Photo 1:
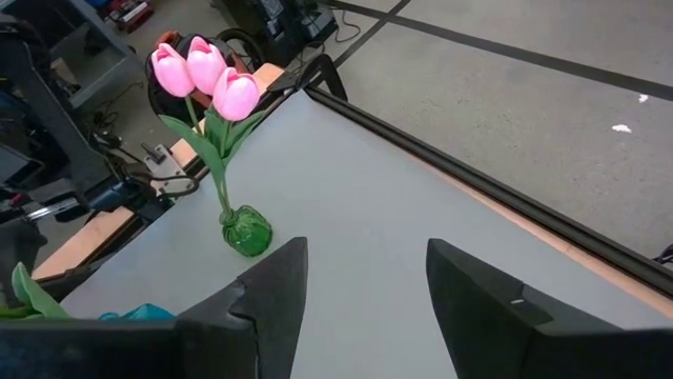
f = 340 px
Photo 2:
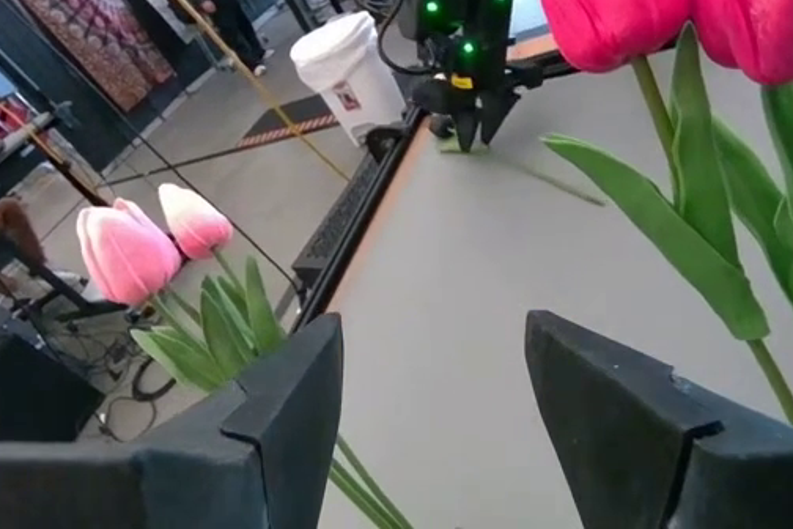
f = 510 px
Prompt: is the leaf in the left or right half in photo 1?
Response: Left.

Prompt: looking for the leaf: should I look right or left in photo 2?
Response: Right.

